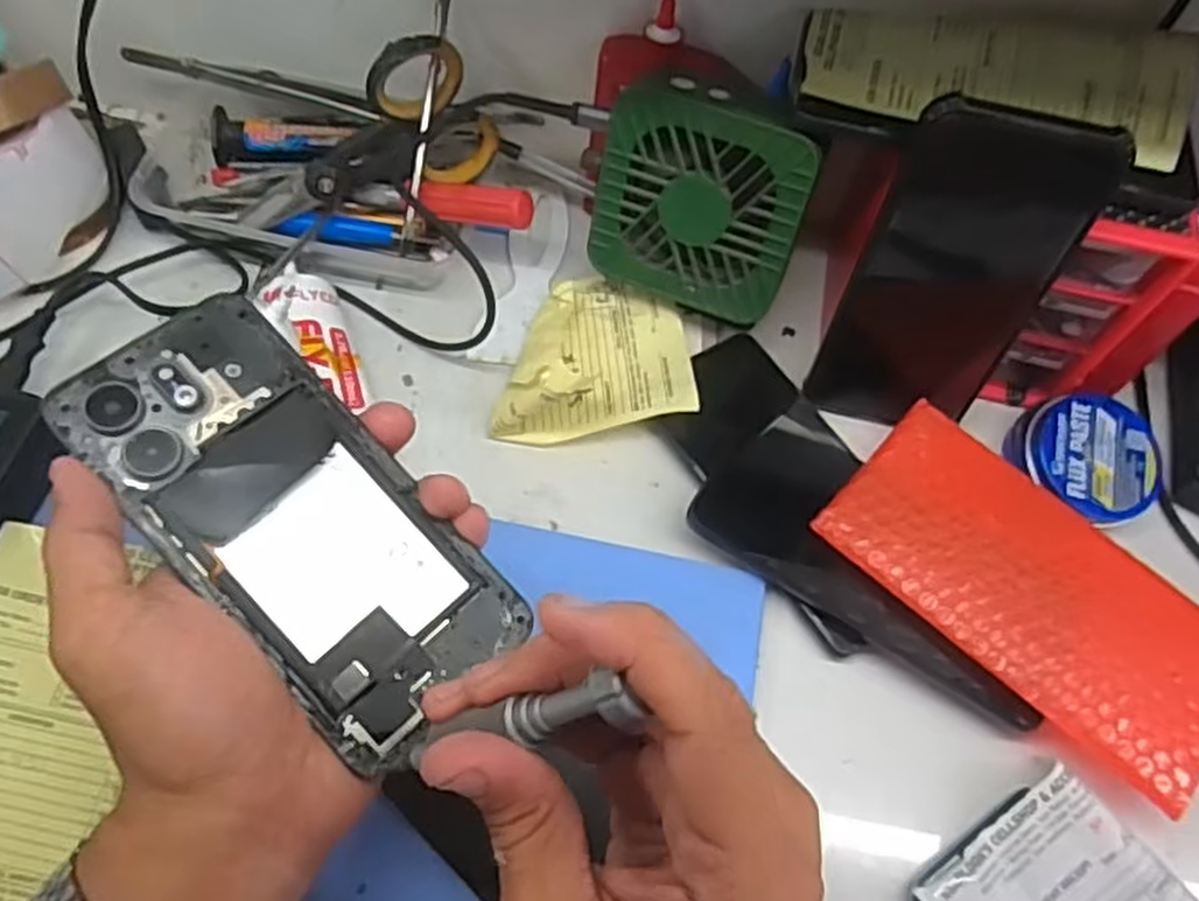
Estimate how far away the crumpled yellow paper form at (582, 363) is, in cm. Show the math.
Edge pixels: (493, 407), (699, 407)
Real size across the line of sight ~ 10.1 cm
Size in the image = 699 - 493 = 206 px
Focal length ~ 870 px
Depth = focal length * real size / size in the image = 870 * 10.1 / 206 = 42.7 cm
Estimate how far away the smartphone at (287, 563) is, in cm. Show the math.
Edge pixels: (59, 383), (406, 761)
Real size across the line of sight ~ 17.1 cm
Size in the image = sqrt((406 - 59)**2 + (761 - 383)**2) = 513 px
Depth = focal length * real size / size in the image = 870 * 17.1 / 513 = 29.0 cm
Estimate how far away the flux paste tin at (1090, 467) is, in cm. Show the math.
Edge pixels: (1026, 410), (1155, 502)
Real size across the line of sight ~ 7.6 cm
Size in the image = sqrt((1155 - 1026)**2 + (502 - 410)**2) = 158 px
Depth = focal length * real size / size in the image = 870 * 7.6 / 158 = 41.8 cm
